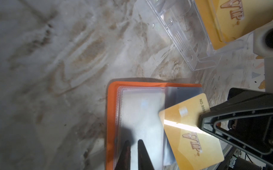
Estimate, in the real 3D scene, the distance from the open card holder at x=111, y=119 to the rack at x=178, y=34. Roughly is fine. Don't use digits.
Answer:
Thirteen centimetres.
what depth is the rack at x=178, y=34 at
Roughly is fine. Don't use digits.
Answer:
Fourteen centimetres.
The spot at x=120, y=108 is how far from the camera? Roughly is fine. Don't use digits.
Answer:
Nine centimetres.
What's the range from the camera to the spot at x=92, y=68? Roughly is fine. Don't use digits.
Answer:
Eight centimetres.
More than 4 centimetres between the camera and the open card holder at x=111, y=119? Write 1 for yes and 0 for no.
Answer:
1
